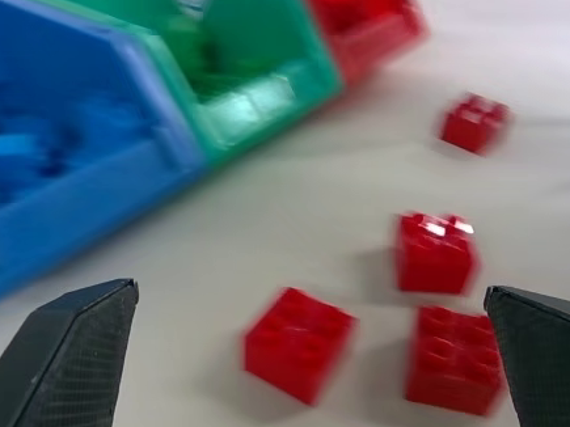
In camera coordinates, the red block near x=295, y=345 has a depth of 18 centimetres.
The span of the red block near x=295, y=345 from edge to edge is 3 centimetres.
